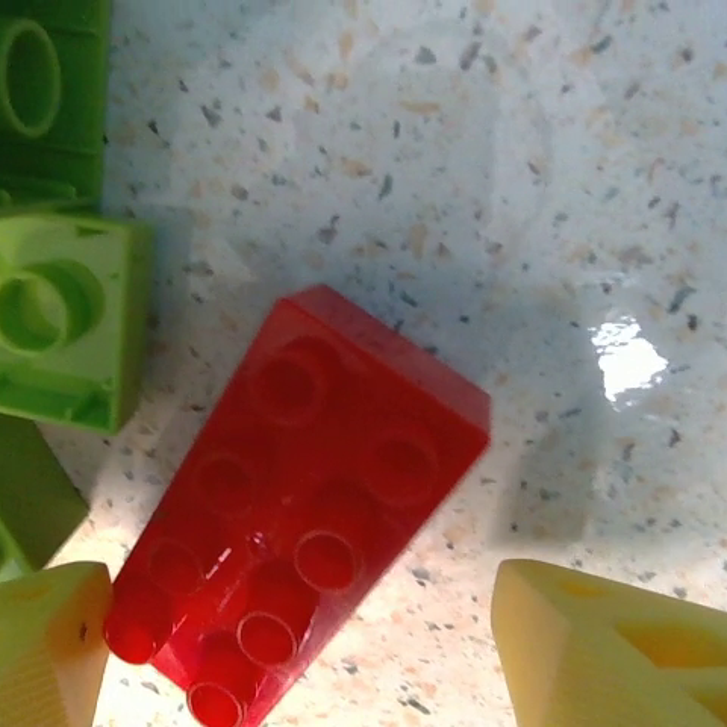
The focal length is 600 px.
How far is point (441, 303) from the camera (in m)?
0.09
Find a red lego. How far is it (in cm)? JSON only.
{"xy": [340, 435], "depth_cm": 8.0}
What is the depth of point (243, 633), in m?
0.09
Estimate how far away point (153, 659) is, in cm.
9.5
